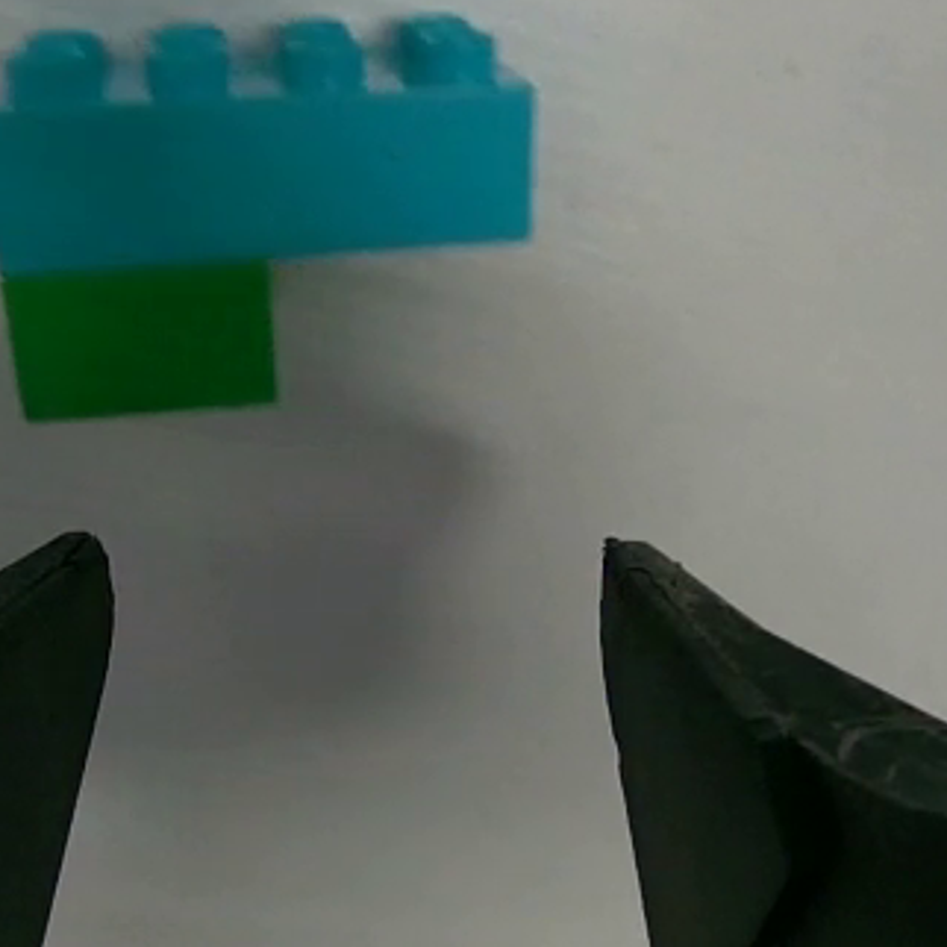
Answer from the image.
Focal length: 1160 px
The green brick at (163, 336): how wide in centimetres? 1.8
What does the green brick at (163, 336) measure lengthwise in centimetres? 3.1
What is the direct line distance between the cyan brick at (195, 151) and the green brick at (163, 336) in centimetres? 2.3
